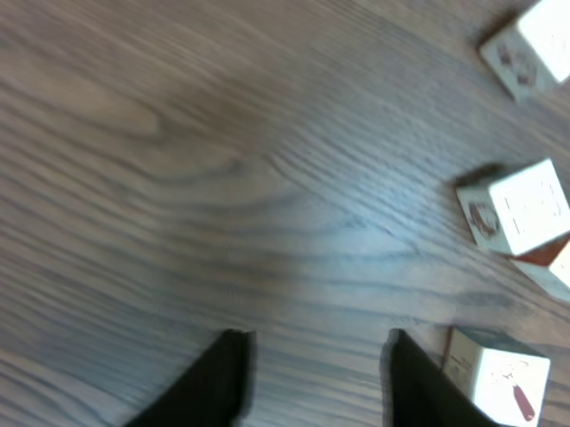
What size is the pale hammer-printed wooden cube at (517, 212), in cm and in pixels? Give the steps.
Physical span ≈ 3.3 cm
Endpoints: (503, 173), (531, 249)
Span in pixels = √((531 - 503)² + (249 - 173)²) = 81 px
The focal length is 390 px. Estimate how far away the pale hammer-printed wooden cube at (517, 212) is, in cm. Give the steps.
Depth = focal length × physical span / span in pixels = 390 × 3.3 / 81 = 15.9 cm
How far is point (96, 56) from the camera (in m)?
0.169
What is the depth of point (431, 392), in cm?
6.5
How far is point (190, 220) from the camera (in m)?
0.175
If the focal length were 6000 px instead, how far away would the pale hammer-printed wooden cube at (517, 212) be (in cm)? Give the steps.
Depth = focal length × physical span / span in pixels = 6000 × 3.3 / 81 = 244.4 cm
